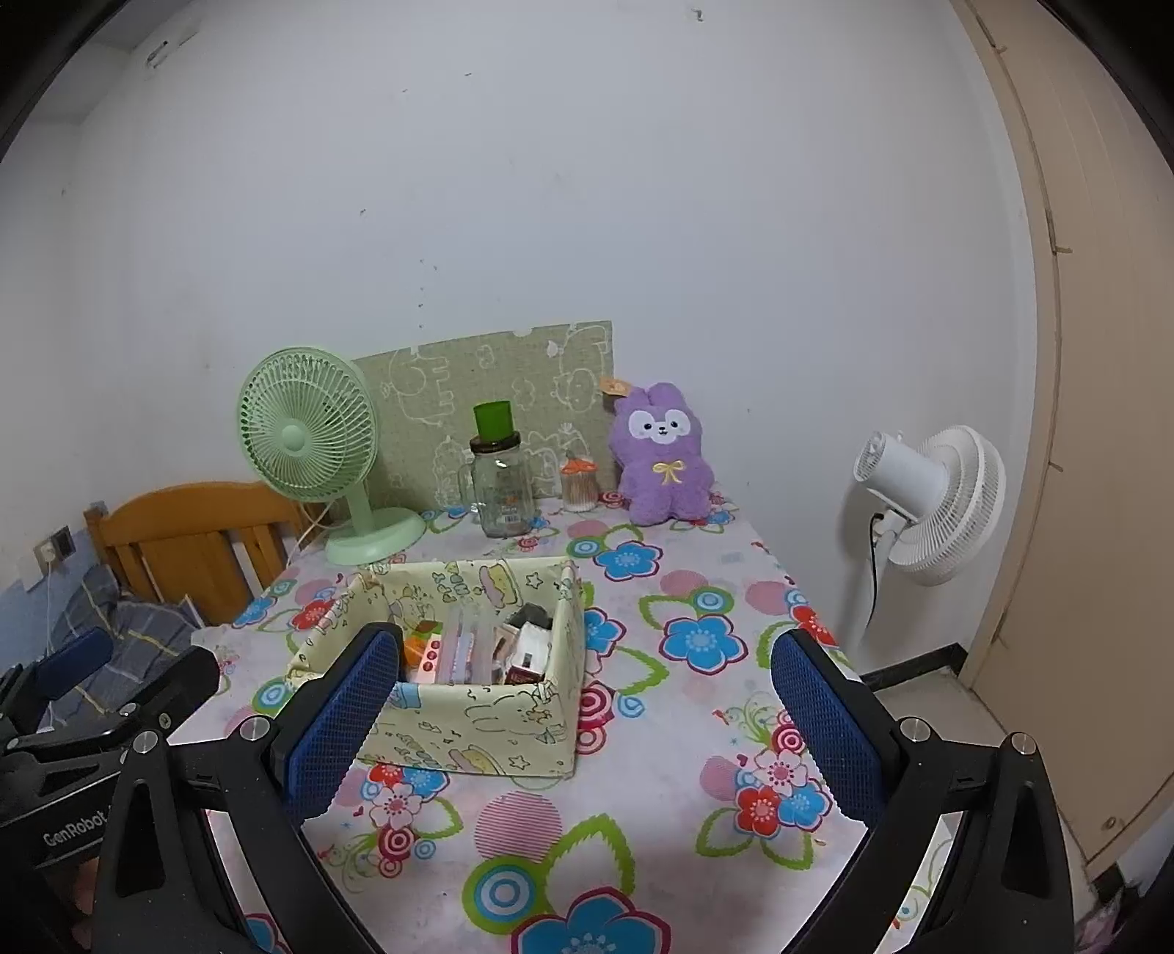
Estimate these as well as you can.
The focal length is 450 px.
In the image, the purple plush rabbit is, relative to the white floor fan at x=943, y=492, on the left.
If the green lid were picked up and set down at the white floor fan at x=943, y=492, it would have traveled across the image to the right.
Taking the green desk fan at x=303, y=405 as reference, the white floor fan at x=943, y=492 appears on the right side in the photo.
